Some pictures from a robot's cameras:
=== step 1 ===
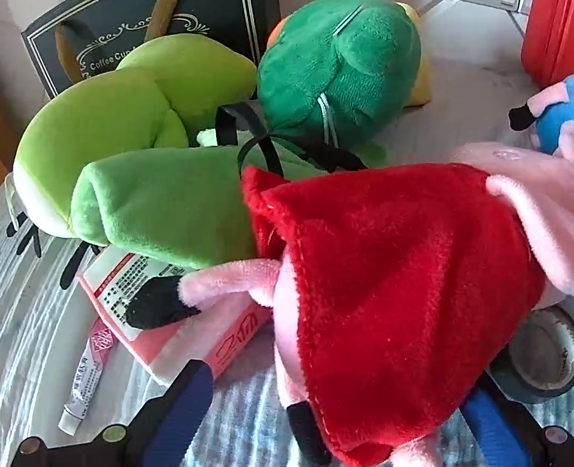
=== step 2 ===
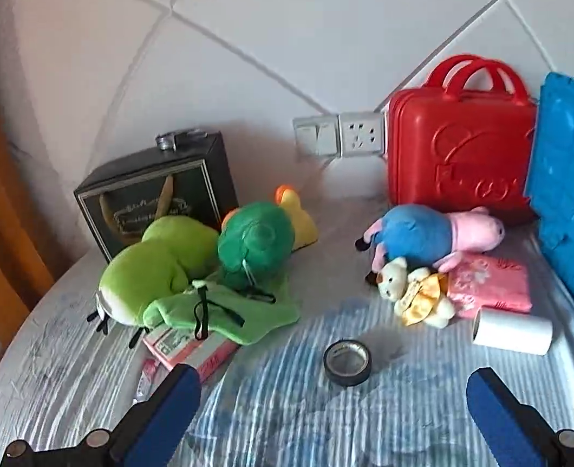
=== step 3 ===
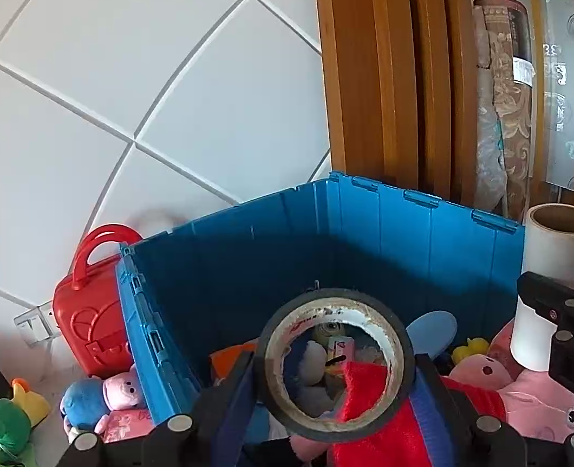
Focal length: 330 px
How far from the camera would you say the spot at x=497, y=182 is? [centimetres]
About 91.0cm

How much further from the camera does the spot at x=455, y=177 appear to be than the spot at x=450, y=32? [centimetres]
About 17.5cm

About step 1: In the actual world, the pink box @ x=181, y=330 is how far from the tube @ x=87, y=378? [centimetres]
About 10.2cm

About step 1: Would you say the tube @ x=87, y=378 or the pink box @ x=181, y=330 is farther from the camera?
The tube

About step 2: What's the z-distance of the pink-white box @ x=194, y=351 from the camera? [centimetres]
About 36.0cm

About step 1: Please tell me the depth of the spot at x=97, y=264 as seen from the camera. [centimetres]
About 14.2cm

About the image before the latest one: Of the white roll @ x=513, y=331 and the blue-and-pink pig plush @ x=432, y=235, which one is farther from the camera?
The blue-and-pink pig plush

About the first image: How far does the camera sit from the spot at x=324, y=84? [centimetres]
About 16.1cm

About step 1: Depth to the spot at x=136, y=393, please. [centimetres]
About 15.7cm

